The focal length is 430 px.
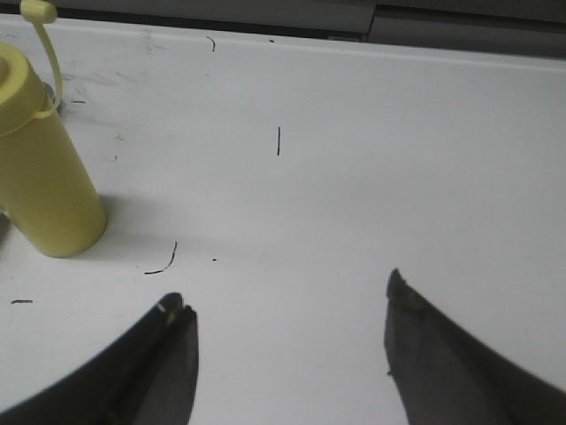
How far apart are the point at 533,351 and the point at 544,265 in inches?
3.27

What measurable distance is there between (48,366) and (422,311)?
12.30 inches

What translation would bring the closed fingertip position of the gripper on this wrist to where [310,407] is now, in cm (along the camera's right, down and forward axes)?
(1.9, 11.6, 19.9)

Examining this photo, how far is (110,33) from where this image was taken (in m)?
0.511

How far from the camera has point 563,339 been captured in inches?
14.08

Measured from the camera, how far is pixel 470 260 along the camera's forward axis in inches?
15.36

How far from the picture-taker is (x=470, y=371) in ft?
0.241

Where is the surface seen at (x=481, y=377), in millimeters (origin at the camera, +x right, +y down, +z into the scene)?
(33, 29, 72)

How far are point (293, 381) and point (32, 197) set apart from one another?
8.75 inches

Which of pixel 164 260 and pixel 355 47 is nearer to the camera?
pixel 164 260

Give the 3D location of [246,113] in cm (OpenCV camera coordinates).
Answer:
(-3.6, -9.4, 46.4)

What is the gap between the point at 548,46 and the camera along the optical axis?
54.5 centimetres

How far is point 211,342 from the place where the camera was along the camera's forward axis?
0.335 meters

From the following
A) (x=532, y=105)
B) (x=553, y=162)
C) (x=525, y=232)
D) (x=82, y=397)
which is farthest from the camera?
(x=532, y=105)

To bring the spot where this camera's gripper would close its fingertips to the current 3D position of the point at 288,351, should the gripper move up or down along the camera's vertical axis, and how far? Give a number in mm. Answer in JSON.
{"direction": "down", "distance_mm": 82}

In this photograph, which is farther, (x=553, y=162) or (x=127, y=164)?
(x=553, y=162)

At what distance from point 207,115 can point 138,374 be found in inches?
15.85

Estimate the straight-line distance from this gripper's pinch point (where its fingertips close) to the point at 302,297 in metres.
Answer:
0.248

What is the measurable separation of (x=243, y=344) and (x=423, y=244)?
18.3 centimetres

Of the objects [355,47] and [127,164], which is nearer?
[127,164]

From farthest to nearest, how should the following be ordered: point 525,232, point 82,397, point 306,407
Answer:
point 525,232 → point 306,407 → point 82,397

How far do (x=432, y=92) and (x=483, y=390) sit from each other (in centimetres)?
48.4

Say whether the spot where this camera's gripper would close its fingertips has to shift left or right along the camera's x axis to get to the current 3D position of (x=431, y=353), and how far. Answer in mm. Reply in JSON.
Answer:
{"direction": "right", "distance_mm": 26}

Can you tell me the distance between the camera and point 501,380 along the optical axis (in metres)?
0.071

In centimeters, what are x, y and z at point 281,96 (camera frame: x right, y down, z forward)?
(0.1, -11.6, 48.1)

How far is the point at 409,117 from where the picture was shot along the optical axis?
1.573 feet

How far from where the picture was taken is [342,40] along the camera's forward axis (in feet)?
1.778
